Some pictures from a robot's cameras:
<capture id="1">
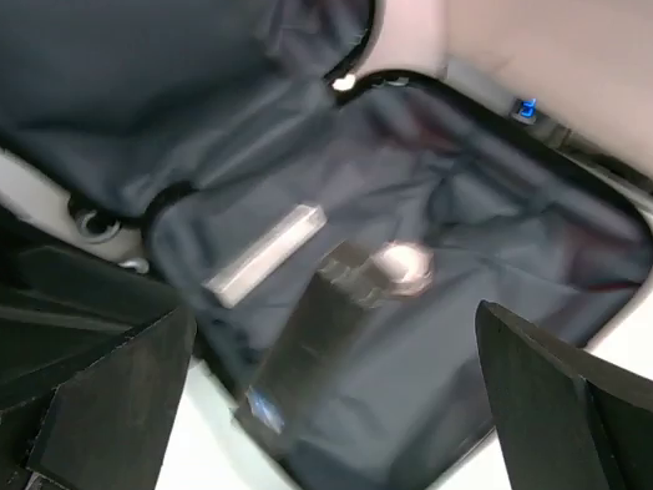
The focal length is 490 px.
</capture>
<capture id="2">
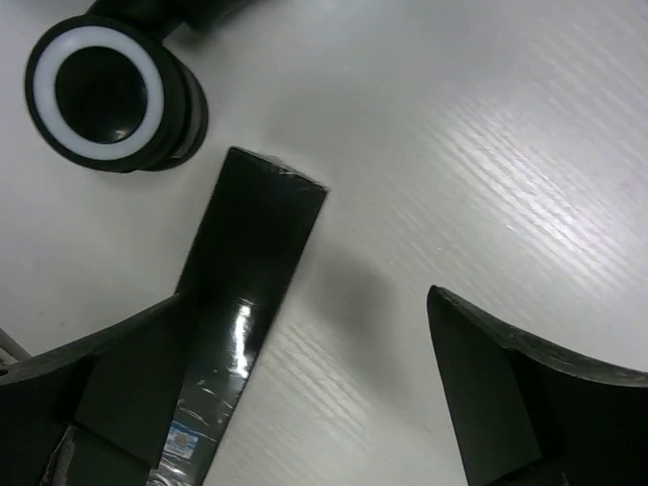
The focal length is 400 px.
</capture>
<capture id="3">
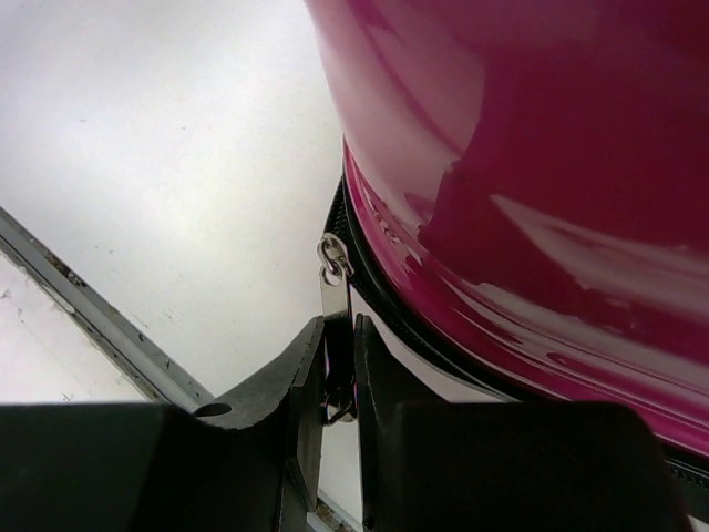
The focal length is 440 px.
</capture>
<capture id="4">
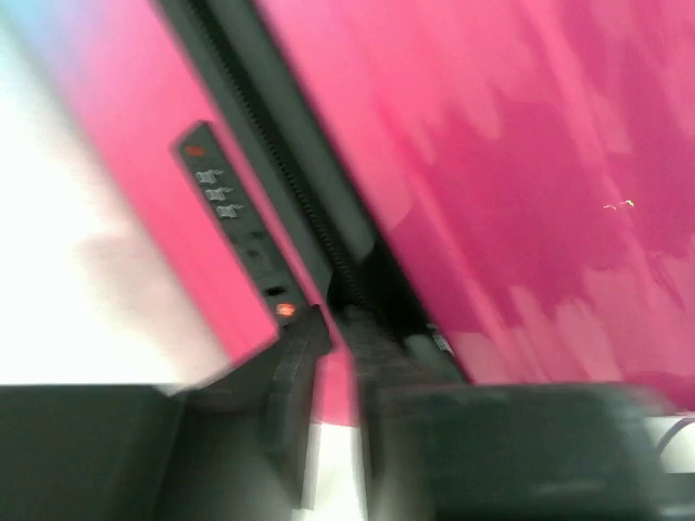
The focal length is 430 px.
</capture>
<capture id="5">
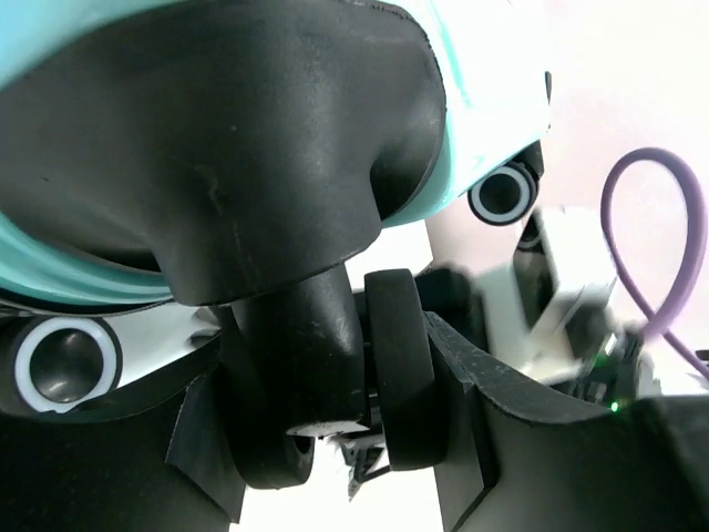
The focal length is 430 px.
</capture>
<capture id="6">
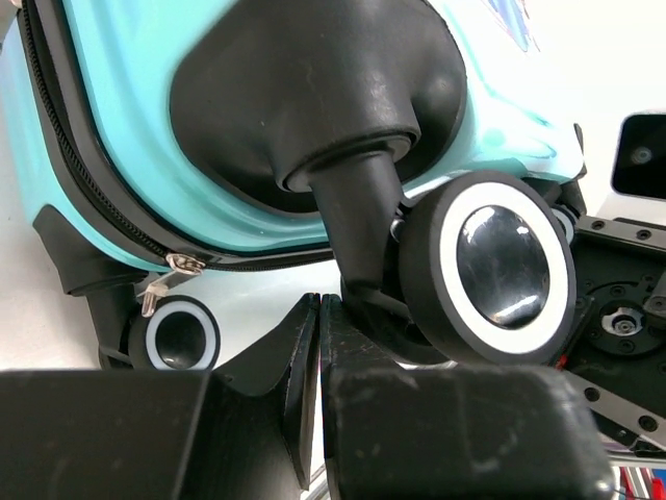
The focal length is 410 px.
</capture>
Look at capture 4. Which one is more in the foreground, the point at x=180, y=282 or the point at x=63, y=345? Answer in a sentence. The point at x=63, y=345 is closer to the camera.
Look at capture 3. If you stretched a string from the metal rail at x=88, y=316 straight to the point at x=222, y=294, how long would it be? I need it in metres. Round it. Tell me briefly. About 0.10 m.
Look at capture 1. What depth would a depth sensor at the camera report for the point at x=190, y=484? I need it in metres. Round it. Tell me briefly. Roughly 0.48 m.
